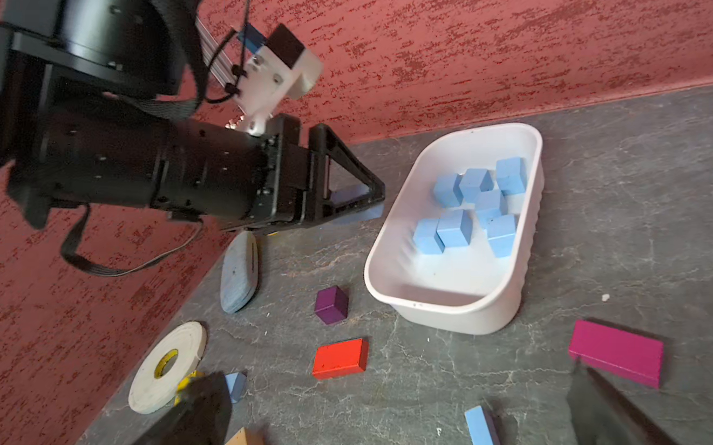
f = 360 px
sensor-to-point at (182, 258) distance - 31in
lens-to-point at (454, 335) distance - 15in
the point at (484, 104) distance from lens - 22in
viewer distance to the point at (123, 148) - 8in
